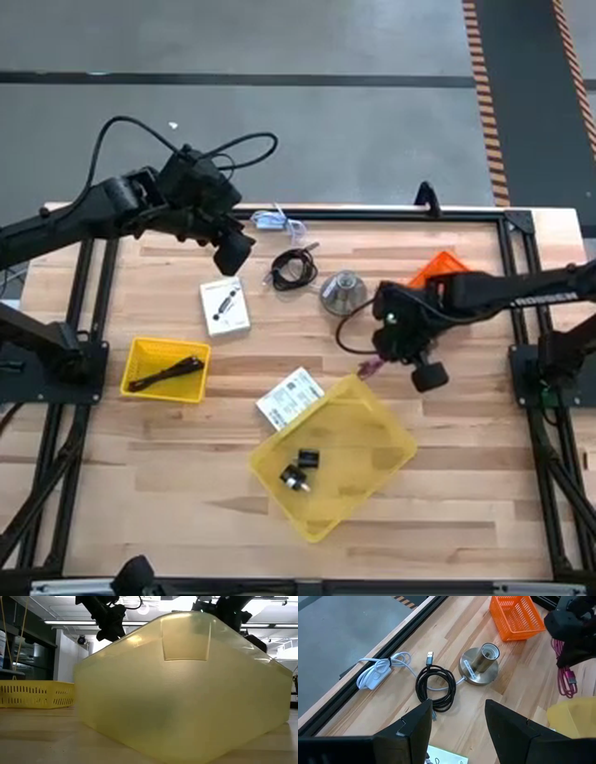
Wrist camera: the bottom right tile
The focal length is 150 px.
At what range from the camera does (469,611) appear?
451 millimetres

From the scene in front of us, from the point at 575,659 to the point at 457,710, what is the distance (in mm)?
271

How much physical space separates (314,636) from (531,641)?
62.26 inches

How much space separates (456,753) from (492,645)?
0.236 meters

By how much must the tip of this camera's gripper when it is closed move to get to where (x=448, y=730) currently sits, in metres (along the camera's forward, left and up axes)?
(0.208, 0.010, -0.086)

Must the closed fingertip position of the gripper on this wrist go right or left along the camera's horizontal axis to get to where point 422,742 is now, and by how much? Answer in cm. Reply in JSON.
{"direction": "left", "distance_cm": 2.4}

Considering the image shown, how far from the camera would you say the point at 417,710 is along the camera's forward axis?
0.086 meters

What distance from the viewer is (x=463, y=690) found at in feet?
1.172

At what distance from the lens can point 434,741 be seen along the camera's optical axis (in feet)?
1.005

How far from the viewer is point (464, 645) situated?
403 millimetres

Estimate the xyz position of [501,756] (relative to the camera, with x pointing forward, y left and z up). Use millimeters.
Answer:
(81, -29, -41)

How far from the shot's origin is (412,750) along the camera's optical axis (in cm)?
6.5

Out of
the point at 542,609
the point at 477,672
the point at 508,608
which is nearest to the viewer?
the point at 477,672

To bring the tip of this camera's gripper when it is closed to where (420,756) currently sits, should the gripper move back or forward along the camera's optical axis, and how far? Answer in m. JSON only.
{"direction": "back", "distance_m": 0.032}

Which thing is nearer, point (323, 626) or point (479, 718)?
point (479, 718)

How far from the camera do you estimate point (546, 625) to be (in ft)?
0.930

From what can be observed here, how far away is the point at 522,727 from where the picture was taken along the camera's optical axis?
0.213 feet

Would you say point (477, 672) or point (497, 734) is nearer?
point (497, 734)

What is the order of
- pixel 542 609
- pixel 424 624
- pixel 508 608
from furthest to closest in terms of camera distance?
pixel 542 609 → pixel 508 608 → pixel 424 624

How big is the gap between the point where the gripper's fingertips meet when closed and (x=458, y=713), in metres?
0.232

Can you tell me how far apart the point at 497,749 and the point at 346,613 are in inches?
67.62

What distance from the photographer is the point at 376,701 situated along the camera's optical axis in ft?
1.031

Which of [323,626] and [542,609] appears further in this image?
[323,626]

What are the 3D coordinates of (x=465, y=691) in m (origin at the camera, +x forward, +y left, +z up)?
(0.356, -0.040, -0.024)

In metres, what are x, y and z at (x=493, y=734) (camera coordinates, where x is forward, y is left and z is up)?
(0.091, -0.027, -0.032)

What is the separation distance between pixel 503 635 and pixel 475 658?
0.134 meters

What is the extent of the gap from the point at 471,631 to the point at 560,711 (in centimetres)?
29.1
